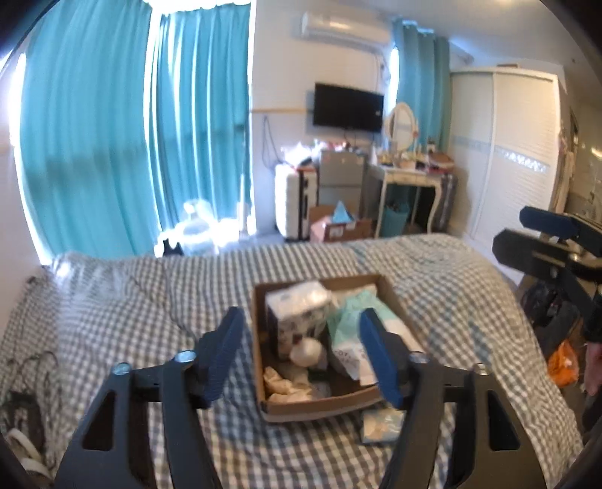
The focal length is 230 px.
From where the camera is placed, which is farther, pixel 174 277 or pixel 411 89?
pixel 411 89

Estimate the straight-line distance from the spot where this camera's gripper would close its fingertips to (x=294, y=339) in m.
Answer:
0.186

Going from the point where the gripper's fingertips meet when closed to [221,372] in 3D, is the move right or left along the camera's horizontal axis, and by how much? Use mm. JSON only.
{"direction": "left", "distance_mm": 30}

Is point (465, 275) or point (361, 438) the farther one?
point (465, 275)

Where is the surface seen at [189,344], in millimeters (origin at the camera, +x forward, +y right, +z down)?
(351, -190, 158)

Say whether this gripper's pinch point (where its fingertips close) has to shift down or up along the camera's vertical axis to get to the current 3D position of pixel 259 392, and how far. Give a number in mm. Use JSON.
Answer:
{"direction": "down", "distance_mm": 110}

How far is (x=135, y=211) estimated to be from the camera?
140.6cm

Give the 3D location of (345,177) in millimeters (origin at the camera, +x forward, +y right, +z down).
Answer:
(1856, 395, -638)

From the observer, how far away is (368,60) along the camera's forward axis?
63.14 inches

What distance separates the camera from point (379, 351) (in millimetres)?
84

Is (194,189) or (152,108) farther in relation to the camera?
(194,189)

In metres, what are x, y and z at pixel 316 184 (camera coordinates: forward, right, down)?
(1.795, 0.141, -0.551)

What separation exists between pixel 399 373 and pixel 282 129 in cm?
215.2

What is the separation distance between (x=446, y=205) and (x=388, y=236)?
0.813m

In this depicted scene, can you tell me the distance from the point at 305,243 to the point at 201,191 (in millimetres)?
1797

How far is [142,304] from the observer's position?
0.384 m

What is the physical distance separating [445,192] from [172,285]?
255.0 centimetres

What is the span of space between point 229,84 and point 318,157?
1.075 metres

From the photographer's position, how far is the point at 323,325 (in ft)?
1.052

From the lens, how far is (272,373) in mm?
295

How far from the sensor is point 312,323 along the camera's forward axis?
30.4cm

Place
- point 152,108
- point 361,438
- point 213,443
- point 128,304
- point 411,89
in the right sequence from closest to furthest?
point 213,443
point 361,438
point 128,304
point 152,108
point 411,89

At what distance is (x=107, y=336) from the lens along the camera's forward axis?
0.893 ft

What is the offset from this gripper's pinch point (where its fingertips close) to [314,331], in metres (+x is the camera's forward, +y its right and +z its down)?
(0.182, 0.022, 0.075)

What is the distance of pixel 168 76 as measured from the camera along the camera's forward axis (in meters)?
1.382

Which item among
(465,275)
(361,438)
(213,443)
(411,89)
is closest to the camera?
(213,443)

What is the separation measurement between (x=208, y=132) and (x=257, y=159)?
1.722ft
